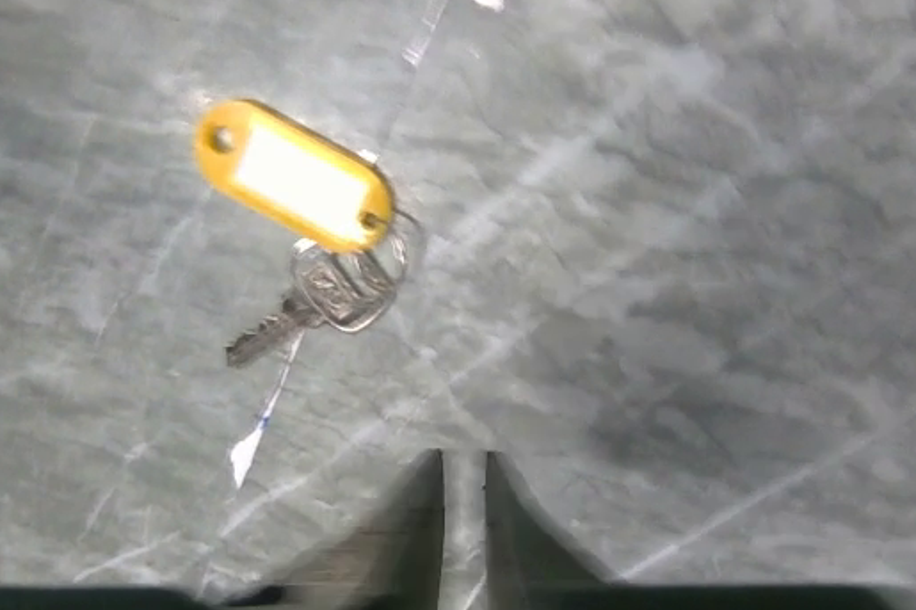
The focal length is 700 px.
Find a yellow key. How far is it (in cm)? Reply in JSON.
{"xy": [262, 157], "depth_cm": 16.4}
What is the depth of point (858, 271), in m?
0.159
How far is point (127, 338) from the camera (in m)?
0.194
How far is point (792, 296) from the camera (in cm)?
16.4
